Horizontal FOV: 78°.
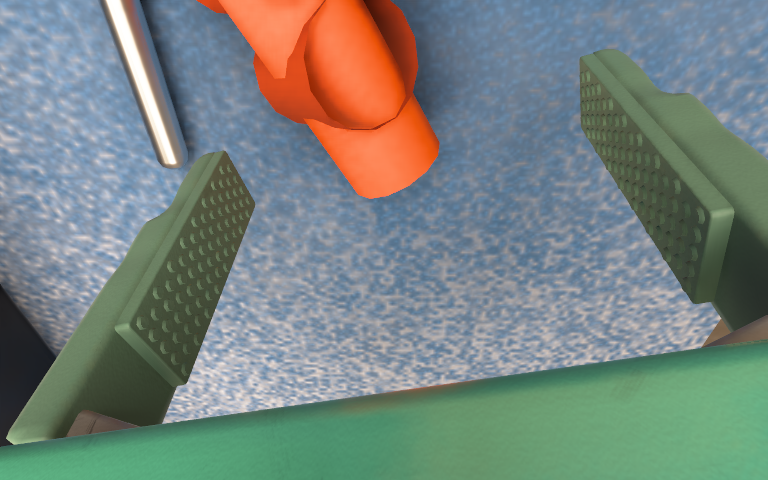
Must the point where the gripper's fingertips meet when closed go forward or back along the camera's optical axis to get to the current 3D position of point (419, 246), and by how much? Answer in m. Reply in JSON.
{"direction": "forward", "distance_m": 0.071}

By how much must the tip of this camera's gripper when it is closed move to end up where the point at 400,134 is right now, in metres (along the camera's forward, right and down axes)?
(0.001, 0.001, -0.002)

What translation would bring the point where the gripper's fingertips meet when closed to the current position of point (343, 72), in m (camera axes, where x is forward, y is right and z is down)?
(-0.014, -0.015, -0.015)

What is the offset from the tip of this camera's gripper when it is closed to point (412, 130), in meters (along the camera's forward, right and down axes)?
(0.003, 0.004, -0.004)

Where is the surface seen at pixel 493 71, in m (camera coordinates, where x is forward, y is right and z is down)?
(0.161, 0.037, -0.057)

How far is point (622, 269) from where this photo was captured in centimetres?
22.2

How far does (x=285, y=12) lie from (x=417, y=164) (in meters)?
0.06

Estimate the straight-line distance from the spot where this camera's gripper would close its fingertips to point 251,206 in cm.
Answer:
5.4

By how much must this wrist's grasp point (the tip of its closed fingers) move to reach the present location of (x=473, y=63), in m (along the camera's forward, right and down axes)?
(0.017, 0.026, -0.029)

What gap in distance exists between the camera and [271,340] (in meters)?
0.26

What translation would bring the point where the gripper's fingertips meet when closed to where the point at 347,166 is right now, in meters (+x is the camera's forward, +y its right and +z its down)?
(0.008, -0.016, 0.007)

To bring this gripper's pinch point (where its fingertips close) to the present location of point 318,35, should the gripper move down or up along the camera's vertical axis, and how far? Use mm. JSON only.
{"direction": "up", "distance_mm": 23}

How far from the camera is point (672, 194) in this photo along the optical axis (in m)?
0.09

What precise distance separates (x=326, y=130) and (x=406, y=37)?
0.118ft

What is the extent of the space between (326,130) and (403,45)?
0.03 m

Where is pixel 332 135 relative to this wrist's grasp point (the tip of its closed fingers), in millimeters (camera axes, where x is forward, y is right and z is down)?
(0, -20, -1)

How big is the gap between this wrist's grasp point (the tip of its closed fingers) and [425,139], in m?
0.01

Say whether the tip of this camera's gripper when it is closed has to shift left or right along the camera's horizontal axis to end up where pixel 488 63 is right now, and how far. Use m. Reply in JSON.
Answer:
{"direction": "right", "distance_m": 0.031}

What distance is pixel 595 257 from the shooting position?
0.712ft

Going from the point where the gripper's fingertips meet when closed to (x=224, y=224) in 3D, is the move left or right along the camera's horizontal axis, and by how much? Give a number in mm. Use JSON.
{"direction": "left", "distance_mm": 51}
